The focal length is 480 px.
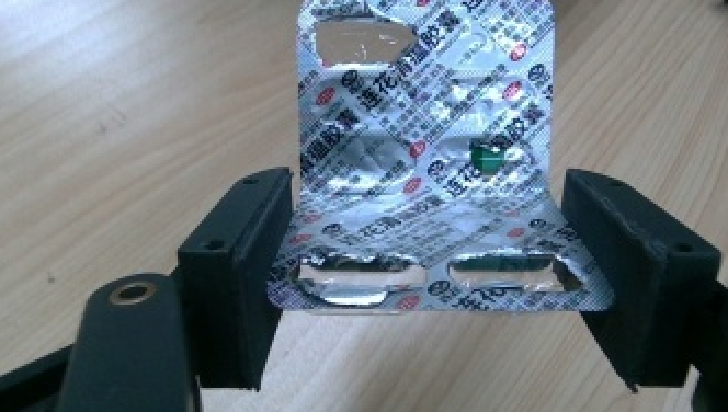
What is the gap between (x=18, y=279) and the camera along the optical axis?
0.206 metres

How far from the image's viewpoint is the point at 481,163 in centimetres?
12.4

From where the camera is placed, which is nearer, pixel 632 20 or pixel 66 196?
pixel 66 196

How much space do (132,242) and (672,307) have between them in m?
0.207

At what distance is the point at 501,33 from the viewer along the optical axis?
0.119 meters

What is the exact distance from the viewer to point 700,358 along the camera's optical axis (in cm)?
7.2

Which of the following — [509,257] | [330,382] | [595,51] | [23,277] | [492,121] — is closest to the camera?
[509,257]

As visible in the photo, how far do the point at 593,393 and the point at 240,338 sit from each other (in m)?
0.158

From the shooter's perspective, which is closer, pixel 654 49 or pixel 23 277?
pixel 23 277

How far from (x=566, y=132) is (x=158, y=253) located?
207 mm

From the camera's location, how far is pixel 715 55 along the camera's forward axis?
0.278m

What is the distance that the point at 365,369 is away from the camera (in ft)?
0.610

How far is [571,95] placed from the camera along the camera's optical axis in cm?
25.9

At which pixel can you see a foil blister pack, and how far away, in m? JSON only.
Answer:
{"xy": [428, 154], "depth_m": 0.124}

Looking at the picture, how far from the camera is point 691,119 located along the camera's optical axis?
0.824ft

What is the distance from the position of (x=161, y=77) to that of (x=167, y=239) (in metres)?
0.100

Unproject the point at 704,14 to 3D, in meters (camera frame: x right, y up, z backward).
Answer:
(0.226, 0.127, -0.299)

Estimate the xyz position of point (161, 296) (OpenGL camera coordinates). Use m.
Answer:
(-0.031, -0.014, -0.075)
